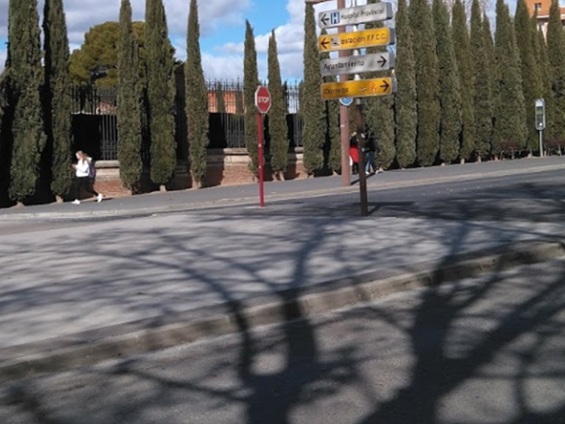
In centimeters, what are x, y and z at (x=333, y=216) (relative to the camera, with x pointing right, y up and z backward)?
(91, -8, -1605)

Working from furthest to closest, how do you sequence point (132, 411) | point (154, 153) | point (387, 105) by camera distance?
point (387, 105) > point (154, 153) > point (132, 411)

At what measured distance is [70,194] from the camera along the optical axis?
86.5 ft

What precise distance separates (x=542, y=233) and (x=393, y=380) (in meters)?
7.07

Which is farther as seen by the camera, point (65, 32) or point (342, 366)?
point (65, 32)

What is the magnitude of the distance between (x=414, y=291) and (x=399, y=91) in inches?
1212

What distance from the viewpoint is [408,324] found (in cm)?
778

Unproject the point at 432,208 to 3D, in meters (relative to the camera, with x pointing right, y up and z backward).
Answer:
(2.81, 0.06, -17.00)

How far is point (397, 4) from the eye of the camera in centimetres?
4136

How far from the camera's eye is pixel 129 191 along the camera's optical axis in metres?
28.1

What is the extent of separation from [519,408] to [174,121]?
80.4 ft

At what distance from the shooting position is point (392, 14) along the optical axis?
15.6 m

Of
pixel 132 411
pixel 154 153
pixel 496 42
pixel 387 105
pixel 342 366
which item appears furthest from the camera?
pixel 496 42

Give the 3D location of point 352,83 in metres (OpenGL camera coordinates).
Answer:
(1.28, 2.37, -16.41)

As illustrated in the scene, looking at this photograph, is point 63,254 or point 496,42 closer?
point 63,254

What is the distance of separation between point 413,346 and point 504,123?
4185 centimetres

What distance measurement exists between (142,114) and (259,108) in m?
7.86

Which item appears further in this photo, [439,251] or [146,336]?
[439,251]

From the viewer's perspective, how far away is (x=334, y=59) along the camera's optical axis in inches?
643

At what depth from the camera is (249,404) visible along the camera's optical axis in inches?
219

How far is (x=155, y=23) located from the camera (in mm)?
28921

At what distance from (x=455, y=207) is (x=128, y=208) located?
932 cm

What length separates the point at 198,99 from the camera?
1169 inches
